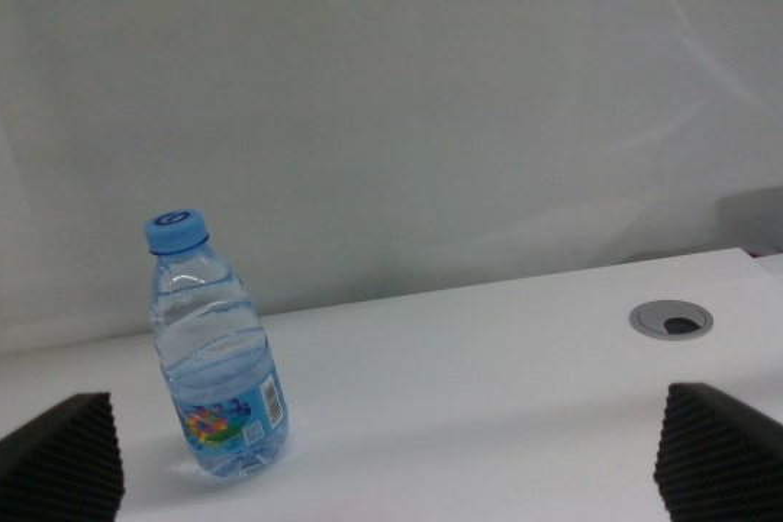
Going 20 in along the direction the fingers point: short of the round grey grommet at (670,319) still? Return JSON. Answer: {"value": false}
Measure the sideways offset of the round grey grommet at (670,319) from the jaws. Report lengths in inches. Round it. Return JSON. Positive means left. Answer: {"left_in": -9}
